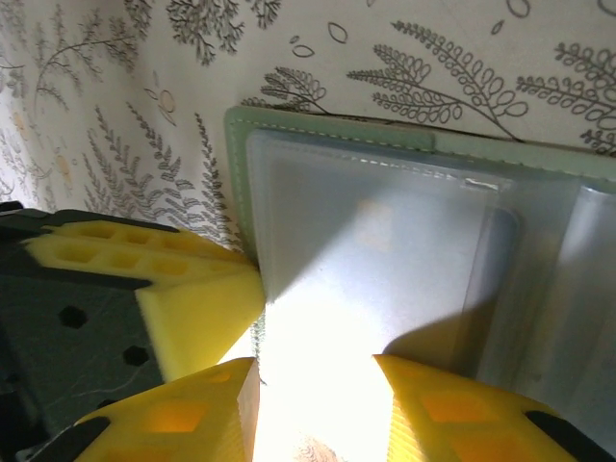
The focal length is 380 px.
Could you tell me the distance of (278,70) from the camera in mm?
93

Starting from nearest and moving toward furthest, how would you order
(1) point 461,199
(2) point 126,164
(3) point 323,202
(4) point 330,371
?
(1) point 461,199, (3) point 323,202, (4) point 330,371, (2) point 126,164

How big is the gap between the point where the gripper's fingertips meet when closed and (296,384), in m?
0.037

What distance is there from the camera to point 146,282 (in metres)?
0.093

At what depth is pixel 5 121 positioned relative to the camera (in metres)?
0.252

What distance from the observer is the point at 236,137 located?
0.353 ft

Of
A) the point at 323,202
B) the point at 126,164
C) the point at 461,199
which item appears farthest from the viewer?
the point at 126,164

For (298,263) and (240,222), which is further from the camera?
(240,222)

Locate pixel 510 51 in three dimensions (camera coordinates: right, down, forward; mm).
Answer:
(33, -30, 61)

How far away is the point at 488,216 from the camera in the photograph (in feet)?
0.205

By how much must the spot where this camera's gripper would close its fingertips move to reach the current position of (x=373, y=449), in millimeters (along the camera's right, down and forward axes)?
(17, 28, 15)

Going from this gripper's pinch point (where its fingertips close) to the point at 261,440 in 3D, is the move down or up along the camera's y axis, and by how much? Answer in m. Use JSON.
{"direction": "down", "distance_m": 0.062}

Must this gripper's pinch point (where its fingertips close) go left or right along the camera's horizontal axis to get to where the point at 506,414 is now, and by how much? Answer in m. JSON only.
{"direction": "right", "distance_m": 0.031}

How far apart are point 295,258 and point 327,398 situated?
1.92 inches

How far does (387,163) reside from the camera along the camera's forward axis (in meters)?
0.071

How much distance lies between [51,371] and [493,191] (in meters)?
0.106

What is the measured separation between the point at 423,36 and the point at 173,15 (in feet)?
0.258

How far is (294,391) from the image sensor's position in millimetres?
130

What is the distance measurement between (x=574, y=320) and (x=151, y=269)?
96 mm

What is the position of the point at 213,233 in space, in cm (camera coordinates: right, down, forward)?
(-3.6, 0.1, 13.8)

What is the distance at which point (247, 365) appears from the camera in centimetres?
8.4

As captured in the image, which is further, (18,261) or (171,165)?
(171,165)

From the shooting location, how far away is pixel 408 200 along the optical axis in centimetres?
7.1

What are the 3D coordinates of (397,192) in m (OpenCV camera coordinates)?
(0.016, -0.007, 0.072)

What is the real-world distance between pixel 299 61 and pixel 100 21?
9.5 cm

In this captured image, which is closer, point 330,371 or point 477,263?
point 477,263

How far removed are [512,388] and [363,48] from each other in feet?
0.251
